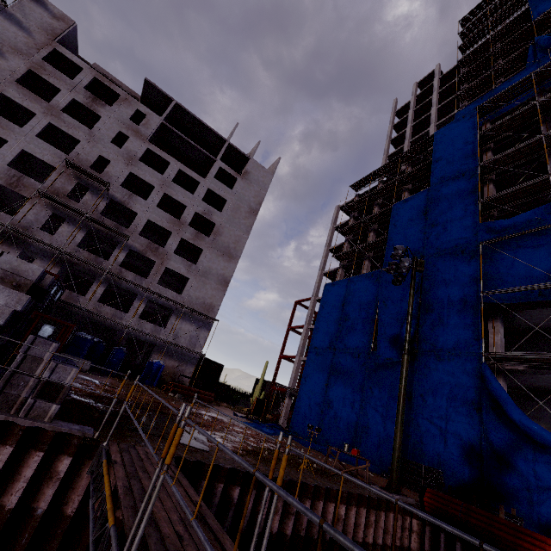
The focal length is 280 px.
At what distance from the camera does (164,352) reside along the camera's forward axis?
28734mm

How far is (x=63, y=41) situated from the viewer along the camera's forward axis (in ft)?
100

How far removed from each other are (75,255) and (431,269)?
3059cm

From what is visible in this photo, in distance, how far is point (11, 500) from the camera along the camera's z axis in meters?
4.96

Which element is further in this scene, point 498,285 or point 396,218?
point 396,218

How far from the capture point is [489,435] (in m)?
14.2

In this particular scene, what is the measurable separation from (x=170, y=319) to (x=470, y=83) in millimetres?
49851

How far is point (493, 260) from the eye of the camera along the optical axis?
61.3ft

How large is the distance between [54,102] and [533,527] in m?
46.7

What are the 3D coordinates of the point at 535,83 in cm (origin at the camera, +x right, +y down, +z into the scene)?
(2223, -1642, 2352)

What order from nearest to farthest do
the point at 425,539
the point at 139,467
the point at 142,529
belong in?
1. the point at 142,529
2. the point at 139,467
3. the point at 425,539

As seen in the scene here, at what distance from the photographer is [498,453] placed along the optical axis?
13664mm

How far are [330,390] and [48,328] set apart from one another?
852 inches

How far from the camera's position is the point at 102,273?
89.0ft

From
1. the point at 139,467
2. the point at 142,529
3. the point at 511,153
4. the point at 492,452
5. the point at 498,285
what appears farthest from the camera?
the point at 511,153

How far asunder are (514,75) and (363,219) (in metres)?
24.5

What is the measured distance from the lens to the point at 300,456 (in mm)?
13312

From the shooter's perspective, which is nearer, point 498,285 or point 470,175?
point 498,285

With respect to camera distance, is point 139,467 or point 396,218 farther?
point 396,218

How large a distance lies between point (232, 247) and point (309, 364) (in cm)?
1734

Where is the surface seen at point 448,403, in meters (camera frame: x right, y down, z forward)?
(10.32, 7.64, 16.47)

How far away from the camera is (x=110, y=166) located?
2966 centimetres

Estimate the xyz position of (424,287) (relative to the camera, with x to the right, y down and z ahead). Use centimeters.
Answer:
(1159, 97, 2150)
